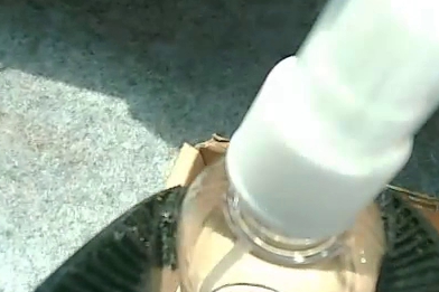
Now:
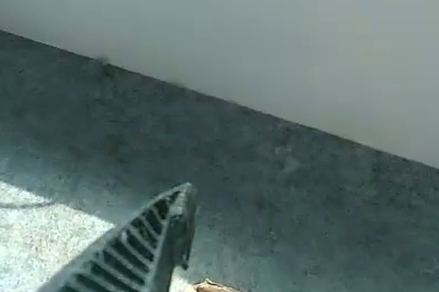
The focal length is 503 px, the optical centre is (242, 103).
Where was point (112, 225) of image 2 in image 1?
[85, 92]
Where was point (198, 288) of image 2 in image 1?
[201, 147]
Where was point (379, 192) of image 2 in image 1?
out of view
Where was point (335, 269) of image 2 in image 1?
hidden
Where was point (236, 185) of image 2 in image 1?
[252, 33]
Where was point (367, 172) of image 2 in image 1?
hidden
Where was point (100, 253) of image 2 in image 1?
on the gripper
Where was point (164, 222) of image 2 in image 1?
on the gripper
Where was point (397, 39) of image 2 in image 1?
out of view
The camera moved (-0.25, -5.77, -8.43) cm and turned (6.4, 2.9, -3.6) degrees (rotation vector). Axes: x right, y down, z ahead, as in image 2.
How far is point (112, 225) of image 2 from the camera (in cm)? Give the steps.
Same point in image 1: (85, 92)
Lens distortion: small
With the camera's turn undone = (85, 92) rotated by (-6.4, -2.9, 3.6) degrees = (55, 138)
Parallax in y = 138 − 225 = -87 px
Pixels from centre = 138 − 103 = 35 px
Depth = (focal length × move down − pixels from centre × move ahead) ÷ parallax = (503 × (-5.77) − 35 × (-8.43)) ÷ (-87) = (-2902.31 − (-295.05)) ÷ (-87) = -2607.26 ÷ (-87) = 30.0 cm
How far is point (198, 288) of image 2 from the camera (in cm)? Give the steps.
Same point in image 1: (201, 147)
Lens distortion: small
With the camera's turn undone = (201, 147) rotated by (-6.4, -2.9, 3.6) degrees = (170, 201)
Parallax in y = 201 − 288 = -87 px
Pixels from centre = 201 − 103 = 98 px
Depth = (focal length × move down − pixels from centre × move ahead) ÷ parallax = (503 × (-5.77) − 98 × (-8.43)) ÷ (-87) = (-2902.31 − (-826.14)) ÷ (-87) = -2076.17 ÷ (-87) = 23.9 cm
